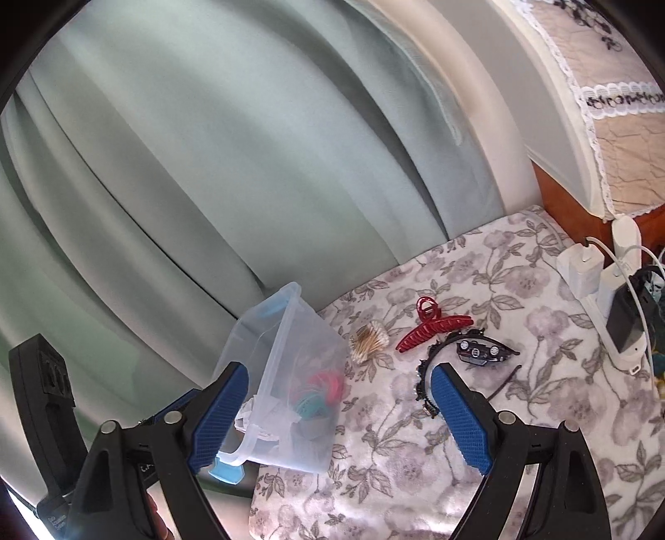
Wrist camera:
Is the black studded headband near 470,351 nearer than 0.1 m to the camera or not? No.
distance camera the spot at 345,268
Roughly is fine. 0.54 m.
